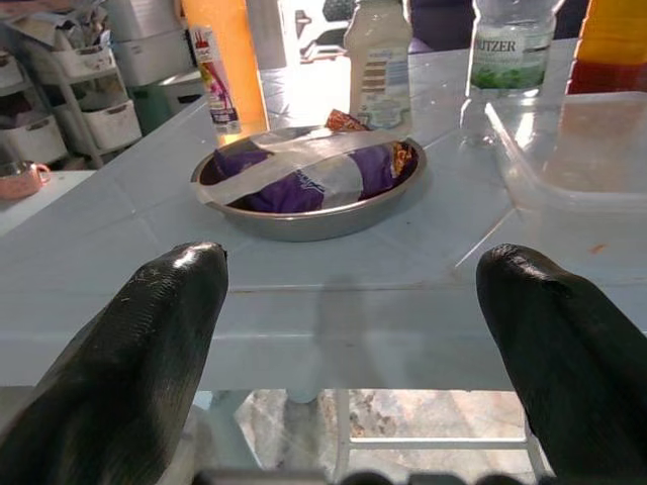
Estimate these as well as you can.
- distance camera point (x=55, y=314)
Answer in a sentence.
- The camera is 23.1 centimeters from point (x=55, y=314).
- How far off is point (x=300, y=336) from whoever took this picture? Tell me briefly.
- Approximately 19.9 centimeters.
- What's the length of the vector from point (x=190, y=346) to point (x=235, y=340)? Tell me briefly.
- Roughly 12.8 centimeters in a straight line.
